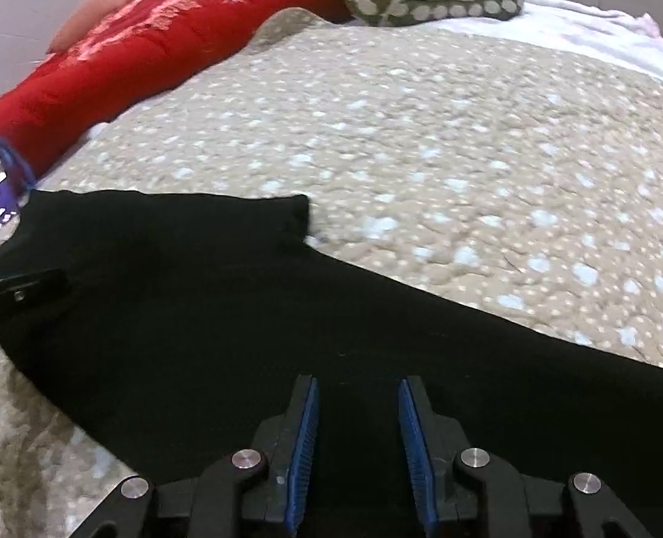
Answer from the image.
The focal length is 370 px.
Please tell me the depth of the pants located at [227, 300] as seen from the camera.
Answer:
0.157 m.
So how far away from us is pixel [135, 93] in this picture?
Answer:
0.451 m.
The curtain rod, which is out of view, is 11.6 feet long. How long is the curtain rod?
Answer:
11.6 feet
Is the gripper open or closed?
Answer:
Open
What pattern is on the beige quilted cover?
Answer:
Small white spots and patches
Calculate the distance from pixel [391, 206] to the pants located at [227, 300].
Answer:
0.107 m.
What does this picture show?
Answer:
A robot gripper is positioned over a black piece of fabric lying on a beige patterned quilt, with a red cushion or bolster and a dotted item in the background.
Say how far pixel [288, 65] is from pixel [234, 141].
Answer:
0.223 m.
